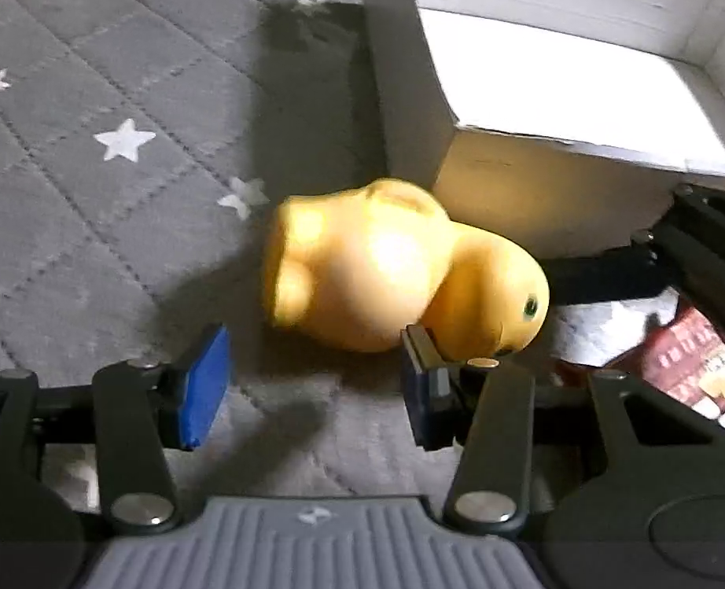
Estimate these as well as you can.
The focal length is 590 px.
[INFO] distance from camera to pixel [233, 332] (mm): 196
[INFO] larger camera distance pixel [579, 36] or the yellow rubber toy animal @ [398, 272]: pixel [579, 36]
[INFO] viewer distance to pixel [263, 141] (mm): 244
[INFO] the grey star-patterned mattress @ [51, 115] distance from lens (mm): 230
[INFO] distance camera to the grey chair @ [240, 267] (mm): No grey chair in view
